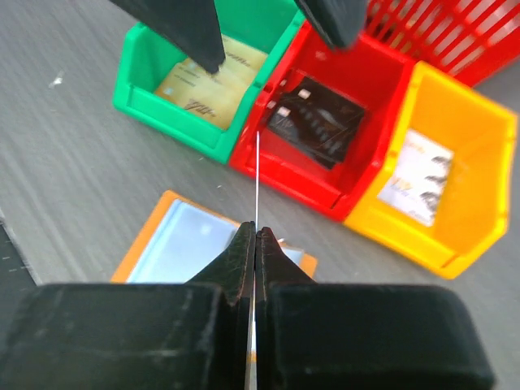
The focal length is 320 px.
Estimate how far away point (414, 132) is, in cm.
38.0
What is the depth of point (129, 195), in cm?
29.4
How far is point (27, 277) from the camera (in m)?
0.255
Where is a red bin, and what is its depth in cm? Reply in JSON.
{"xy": [369, 73], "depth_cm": 34.3}
